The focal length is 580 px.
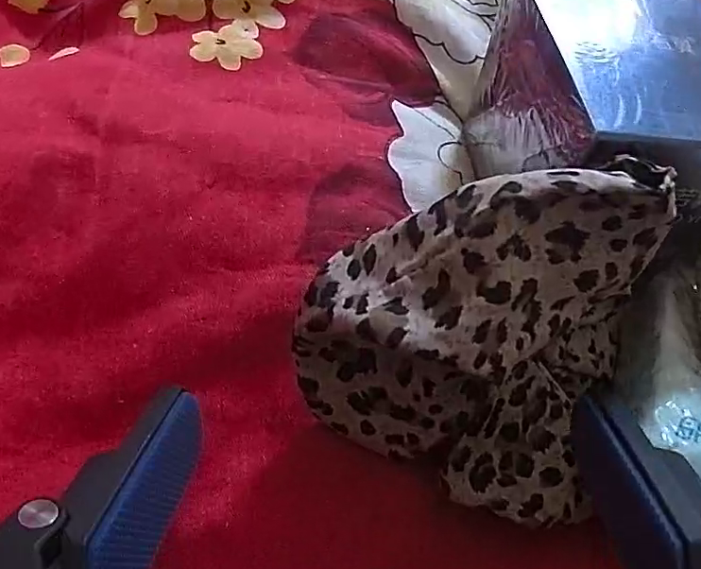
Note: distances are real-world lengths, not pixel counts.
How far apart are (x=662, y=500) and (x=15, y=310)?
0.14 metres

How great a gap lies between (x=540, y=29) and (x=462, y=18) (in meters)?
0.08

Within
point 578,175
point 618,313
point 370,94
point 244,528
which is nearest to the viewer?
point 578,175

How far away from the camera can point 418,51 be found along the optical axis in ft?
0.64

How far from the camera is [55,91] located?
154 mm

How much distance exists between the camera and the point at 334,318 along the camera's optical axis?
0.366 feet

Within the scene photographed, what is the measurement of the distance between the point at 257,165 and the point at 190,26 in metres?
0.07

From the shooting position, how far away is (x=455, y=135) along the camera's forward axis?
18.6 centimetres

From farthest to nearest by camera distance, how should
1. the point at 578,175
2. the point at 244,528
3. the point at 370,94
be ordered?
the point at 370,94
the point at 244,528
the point at 578,175

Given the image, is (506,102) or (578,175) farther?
(506,102)

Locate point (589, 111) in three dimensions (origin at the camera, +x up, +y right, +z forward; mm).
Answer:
(37, 51, 112)

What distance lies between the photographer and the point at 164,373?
13.4cm

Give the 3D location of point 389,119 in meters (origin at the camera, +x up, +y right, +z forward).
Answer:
(0.053, 0.012, 0.180)

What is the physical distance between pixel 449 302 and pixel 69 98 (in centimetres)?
12.7

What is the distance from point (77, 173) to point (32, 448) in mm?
72

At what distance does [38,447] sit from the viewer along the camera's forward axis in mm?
121

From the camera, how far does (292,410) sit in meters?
0.14

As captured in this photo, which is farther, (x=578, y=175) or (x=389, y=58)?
(x=389, y=58)

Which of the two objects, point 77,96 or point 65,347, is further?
point 77,96

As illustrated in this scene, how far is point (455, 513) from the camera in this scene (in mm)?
130

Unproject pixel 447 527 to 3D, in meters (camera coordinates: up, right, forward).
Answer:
(-0.058, 0.022, 0.129)

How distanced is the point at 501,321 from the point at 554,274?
0.052ft

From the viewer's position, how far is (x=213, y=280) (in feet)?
0.47
